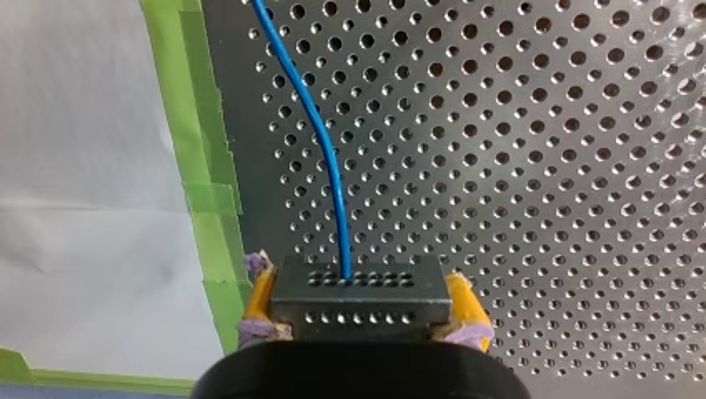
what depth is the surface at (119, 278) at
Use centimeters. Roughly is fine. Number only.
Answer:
44
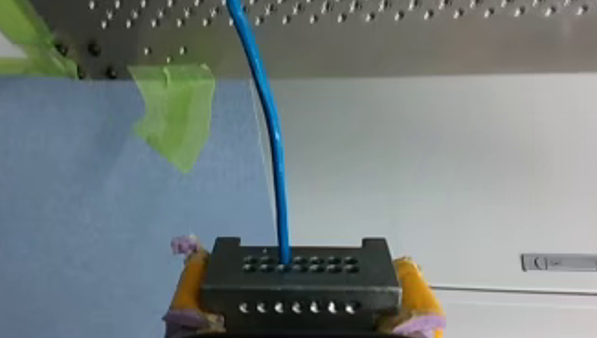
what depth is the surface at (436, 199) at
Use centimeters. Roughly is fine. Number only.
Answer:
87
